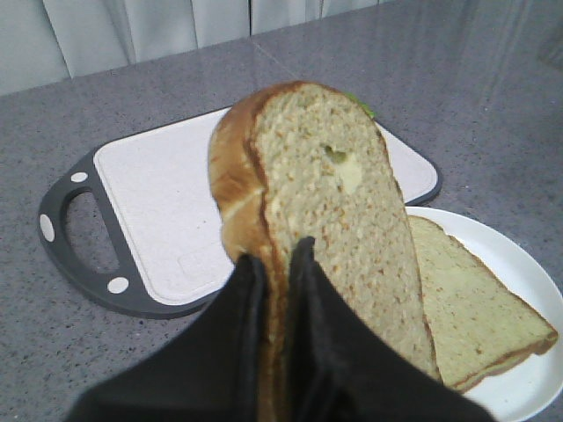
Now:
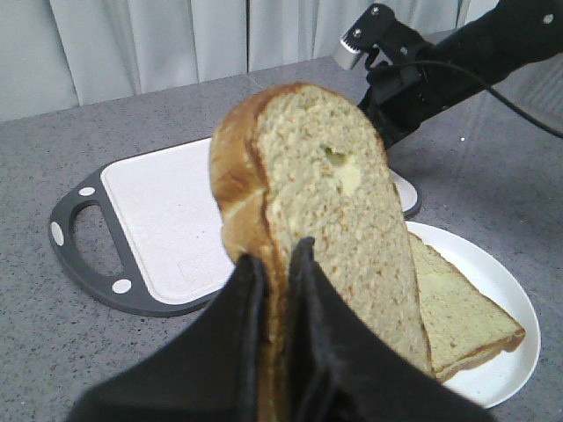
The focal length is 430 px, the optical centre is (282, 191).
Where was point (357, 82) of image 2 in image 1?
[370, 44]
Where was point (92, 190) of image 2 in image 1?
[85, 175]
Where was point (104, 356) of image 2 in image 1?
[101, 364]
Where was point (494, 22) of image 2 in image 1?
moved
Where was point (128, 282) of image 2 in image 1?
[125, 280]
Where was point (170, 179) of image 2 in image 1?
[168, 161]
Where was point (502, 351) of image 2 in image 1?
[531, 355]
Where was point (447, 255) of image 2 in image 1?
[471, 246]
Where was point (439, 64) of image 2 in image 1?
moved
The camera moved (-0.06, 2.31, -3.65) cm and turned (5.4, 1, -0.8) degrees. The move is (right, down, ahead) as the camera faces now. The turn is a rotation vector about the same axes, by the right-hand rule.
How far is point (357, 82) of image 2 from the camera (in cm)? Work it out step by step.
Same point in image 1: (370, 44)
Lens distortion: small
With the camera's turn undone = (370, 44) rotated by (-5.4, -1, 0.8) degrees = (362, 90)
Disparity in y = 90 − 82 = 8 px, too small to triangulate
Estimated depth ≈ 73.5 cm
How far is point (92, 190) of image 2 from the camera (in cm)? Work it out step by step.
Same point in image 1: (85, 175)
Lens distortion: small
With the camera's turn undone = (85, 175) rotated by (-5.4, -1, 0.8) degrees = (76, 213)
Disparity in y = 213 − 190 = 23 px
Pixels from centre = 213 − 191 = 22 px
Depth = (focal length × move down − pixels from centre × move ahead) / disparity = (430 × 2.31 − 22 × (-3.65)) / 23 = (993.3 − (-80.3)) / 23 = 1073.6 / 23 = 46.7 cm
